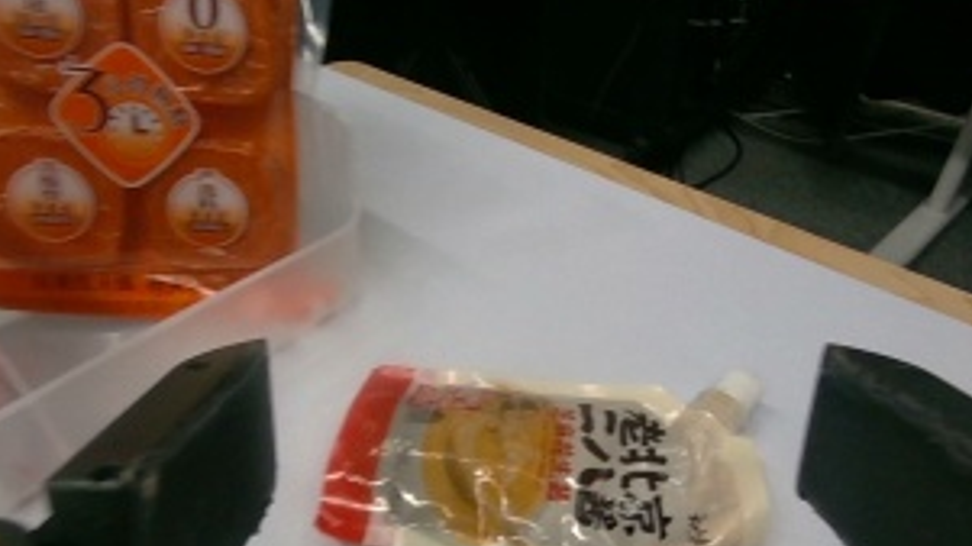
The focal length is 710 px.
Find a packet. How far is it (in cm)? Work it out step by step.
Position in the image: (540, 476)
Endpoints: (328, 469), (764, 478)
Span in pixels = √((764 - 328)² + (478 - 469)²) = 436 px
Physical span ≈ 16.2 cm
Depth = focal length · physical span / span in pixels = 710 · 16.2 / 436 = 26.4 cm
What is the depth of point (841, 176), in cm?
164.4
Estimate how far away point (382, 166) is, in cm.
47.3
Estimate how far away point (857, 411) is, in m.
0.08
